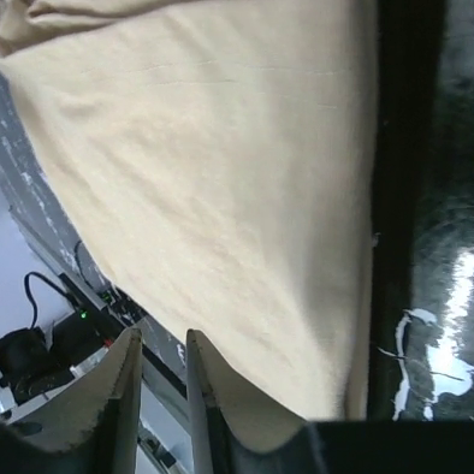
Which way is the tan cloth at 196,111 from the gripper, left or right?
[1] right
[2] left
1
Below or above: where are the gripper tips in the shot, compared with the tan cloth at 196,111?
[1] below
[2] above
1
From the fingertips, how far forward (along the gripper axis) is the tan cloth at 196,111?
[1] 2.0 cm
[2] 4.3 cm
2
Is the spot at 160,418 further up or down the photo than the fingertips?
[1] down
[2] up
1
